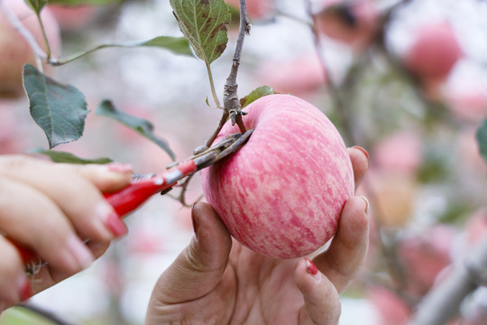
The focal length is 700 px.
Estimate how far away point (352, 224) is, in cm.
39.7
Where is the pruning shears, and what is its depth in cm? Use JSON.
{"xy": [153, 185], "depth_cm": 33.9}
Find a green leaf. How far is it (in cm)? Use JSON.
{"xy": [153, 42], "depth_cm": 46.0}
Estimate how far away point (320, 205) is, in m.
0.385
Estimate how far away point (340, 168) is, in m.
0.393
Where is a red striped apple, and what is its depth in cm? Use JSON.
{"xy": [281, 180], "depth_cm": 37.7}
